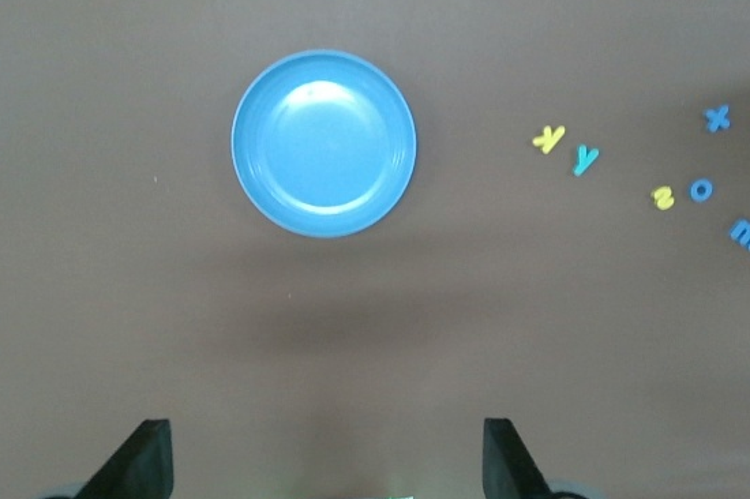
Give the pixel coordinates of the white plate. This image doesn't seem to have a white plate in it.
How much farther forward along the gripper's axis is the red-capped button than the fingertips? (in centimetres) I can't tell, because I don't see any red-capped button.
Where in the image do you see the blue plate, and how far from the camera (in centimetres)? (x=323, y=142), 58.0 cm
